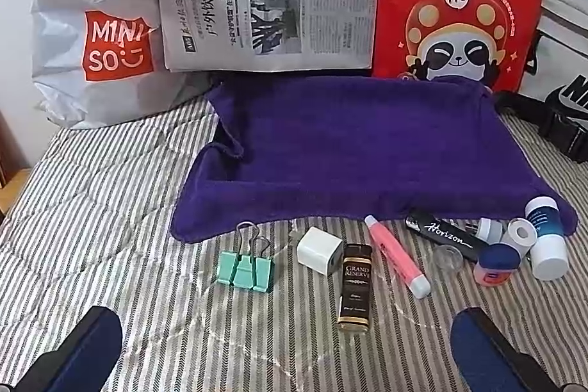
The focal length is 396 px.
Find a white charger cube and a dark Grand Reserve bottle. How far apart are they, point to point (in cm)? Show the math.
White charger cube: at (320, 250), depth: about 30.0 cm
Dark Grand Reserve bottle: at (355, 288), depth: about 29.2 cm
Difference in the image plane: about 3.9 cm
Depth difference = 30.0 - 29.2 = 0.8 cm
Straight-line distance = sqrt(difference in the image plane^2 + depth difference^2) = sqrt(3.9^2 + 0.8^2) = 4.0 cm
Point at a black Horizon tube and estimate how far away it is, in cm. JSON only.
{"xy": [445, 237], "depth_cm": 32.4}
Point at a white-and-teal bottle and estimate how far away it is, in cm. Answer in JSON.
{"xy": [547, 237], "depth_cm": 29.0}
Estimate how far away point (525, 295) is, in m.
0.286
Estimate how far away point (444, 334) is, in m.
0.267
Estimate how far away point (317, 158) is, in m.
0.413
